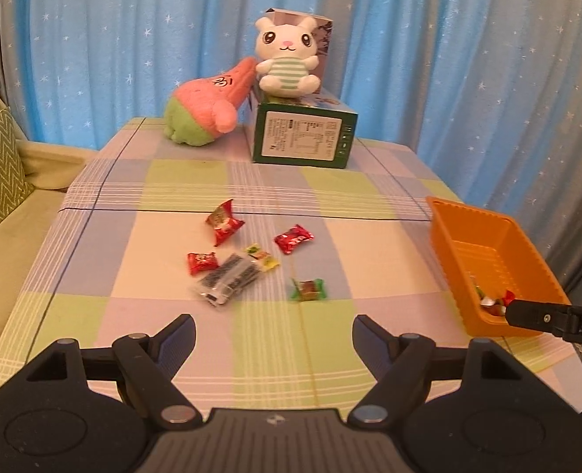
> The spot at pixel (162,175) is how far from the camera? Answer in a sentence.
The camera is 0.552 metres from the spot at pixel (162,175).
> For the log: distance between the spot at pixel (496,51) and the spot at pixel (341,185)? Tell me briefly.
0.705 metres
> What's the range from the camera to the spot at pixel (496,51)? Tell me briefly.
Approximately 0.730 metres.
> Which is closer to where the photo was taken from, the spot at pixel (69,52) or the spot at pixel (411,237)? Tell me briefly.
Closer: the spot at pixel (411,237)
> The spot at pixel (184,56) or the spot at pixel (341,185), farther from camera? Tell me briefly.
Probably the spot at pixel (184,56).
> From the spot at pixel (184,56), how far is the spot at pixel (318,83)? Answer in a sentence.
That's roughly 0.508 metres.
> Let me know the depth of the spot at pixel (318,83). Tell me briefly.
Close to 0.586 metres.
